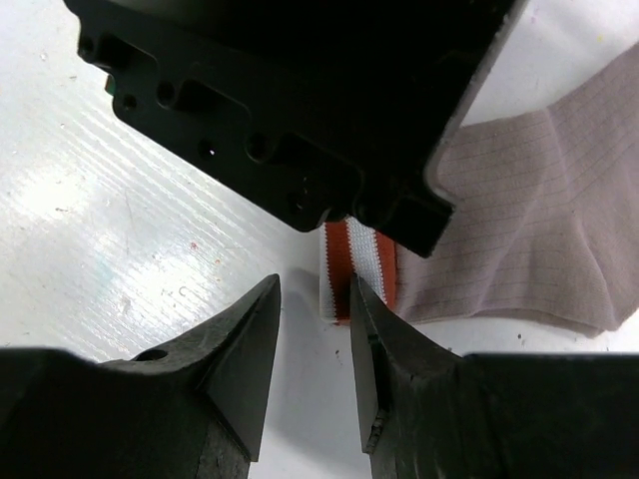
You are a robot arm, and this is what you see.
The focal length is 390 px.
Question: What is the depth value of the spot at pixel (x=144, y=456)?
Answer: 2.1in.

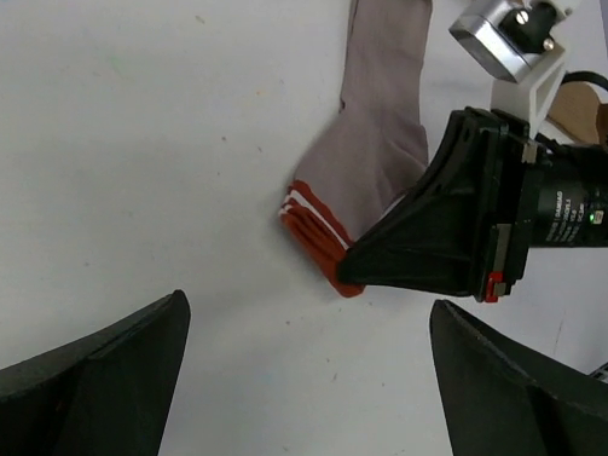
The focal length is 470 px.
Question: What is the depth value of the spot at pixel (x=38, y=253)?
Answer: 9.5in.

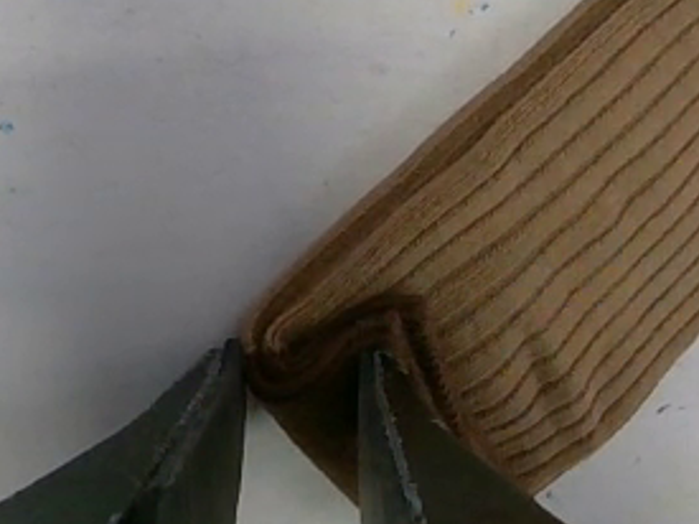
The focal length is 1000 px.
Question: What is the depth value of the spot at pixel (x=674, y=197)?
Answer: 6.9in.

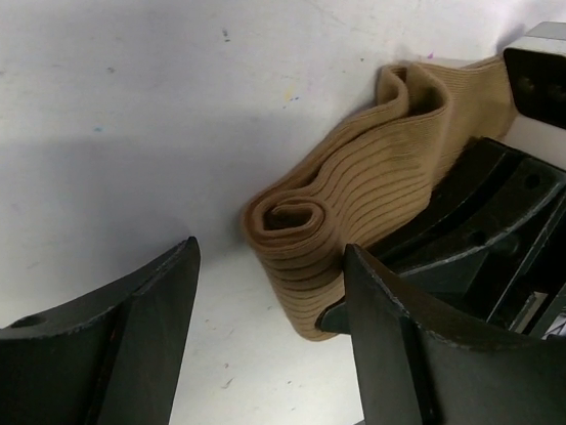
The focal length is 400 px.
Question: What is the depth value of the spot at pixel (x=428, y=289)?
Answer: 7.1in.

